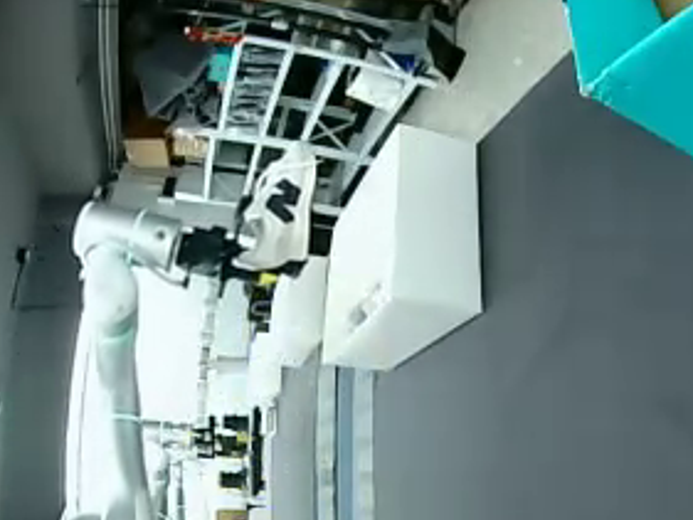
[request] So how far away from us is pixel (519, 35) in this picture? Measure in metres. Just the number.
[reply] 2.550
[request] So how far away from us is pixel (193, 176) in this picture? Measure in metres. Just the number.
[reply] 5.415
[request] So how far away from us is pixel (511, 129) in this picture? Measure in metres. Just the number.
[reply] 0.749
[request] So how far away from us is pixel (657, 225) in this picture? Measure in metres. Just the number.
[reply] 0.428
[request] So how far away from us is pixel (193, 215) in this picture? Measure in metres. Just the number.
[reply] 5.293
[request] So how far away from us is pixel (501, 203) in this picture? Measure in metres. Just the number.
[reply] 0.728
